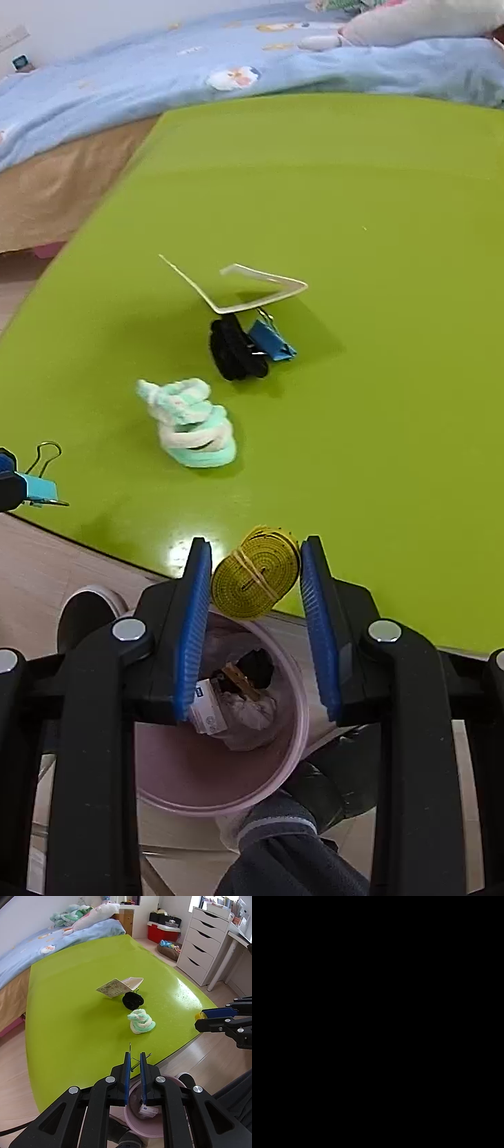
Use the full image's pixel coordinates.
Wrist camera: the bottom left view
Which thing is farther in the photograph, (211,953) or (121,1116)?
(211,953)

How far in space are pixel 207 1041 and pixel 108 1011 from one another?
0.667 meters

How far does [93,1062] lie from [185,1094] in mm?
142

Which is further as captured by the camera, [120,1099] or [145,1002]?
[145,1002]

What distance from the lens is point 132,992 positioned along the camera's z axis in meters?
0.206

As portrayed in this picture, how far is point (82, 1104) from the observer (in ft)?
0.201

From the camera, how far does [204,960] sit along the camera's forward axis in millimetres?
735

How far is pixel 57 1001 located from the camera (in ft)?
0.797

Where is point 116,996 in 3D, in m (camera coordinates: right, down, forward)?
(-0.020, -0.055, 0.249)

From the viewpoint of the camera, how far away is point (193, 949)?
2.525 ft

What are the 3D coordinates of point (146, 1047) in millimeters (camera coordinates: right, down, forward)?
(33, 42, 186)

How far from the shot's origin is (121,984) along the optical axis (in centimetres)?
18.4

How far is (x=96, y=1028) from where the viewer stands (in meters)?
0.204

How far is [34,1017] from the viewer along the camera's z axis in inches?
8.57

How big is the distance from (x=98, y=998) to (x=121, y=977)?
0.089 metres

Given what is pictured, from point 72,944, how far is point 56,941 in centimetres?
11.8

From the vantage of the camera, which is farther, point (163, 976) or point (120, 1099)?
point (163, 976)
